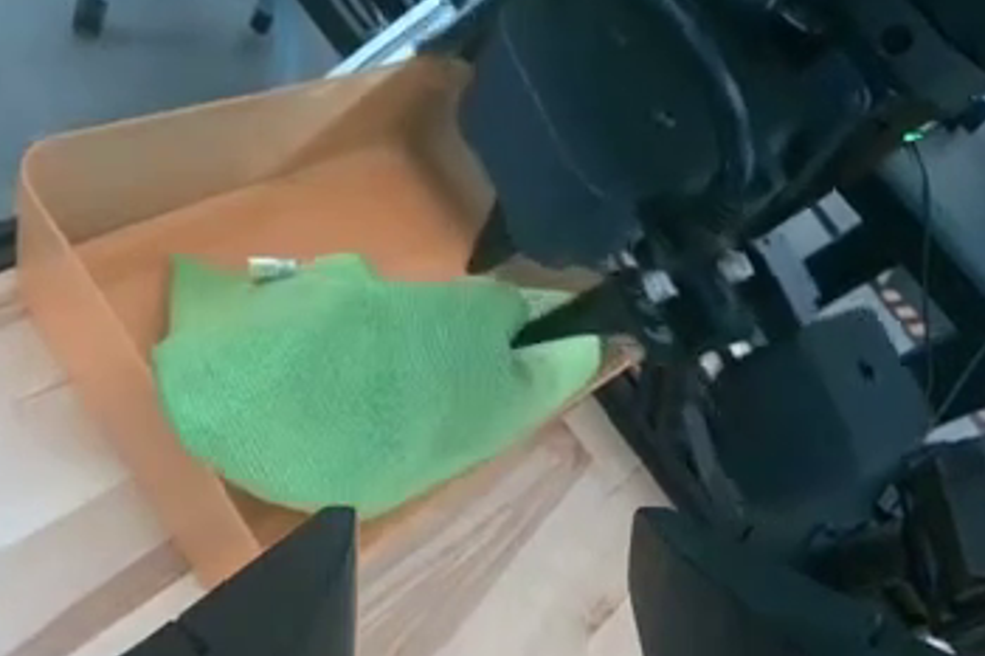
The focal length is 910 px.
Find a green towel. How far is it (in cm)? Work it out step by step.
Pixel: (336, 378)
Endpoints: (150, 354), (550, 418)
Size in pixels = √((550 - 150)² + (418 - 354)²) = 405 px
Physical size ≈ 14.1 cm
Depth = focal length · physical size / size in pixels = 910 · 14.1 / 405 = 31.7 cm
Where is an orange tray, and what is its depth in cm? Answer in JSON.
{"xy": [113, 192], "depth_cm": 37.5}
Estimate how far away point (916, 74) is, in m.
0.184
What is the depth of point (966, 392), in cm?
79.0
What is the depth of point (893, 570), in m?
0.456
